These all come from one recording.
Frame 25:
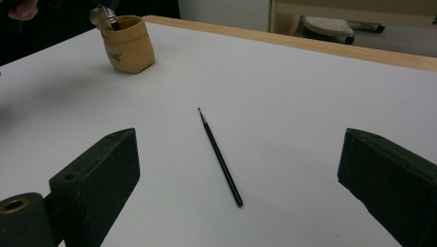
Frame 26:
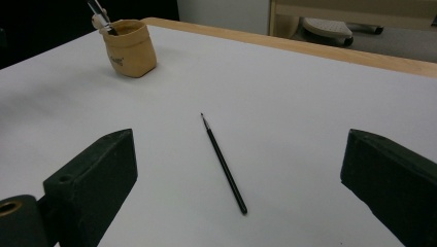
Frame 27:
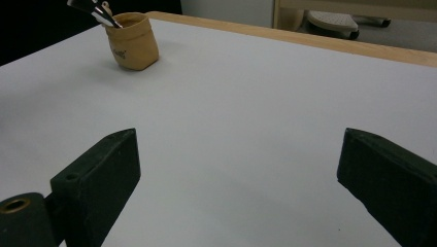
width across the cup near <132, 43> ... 76 mm
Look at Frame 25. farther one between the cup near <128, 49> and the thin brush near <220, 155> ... The cup
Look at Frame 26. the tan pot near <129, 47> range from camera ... 362 mm
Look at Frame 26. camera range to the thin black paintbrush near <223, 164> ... 241 mm
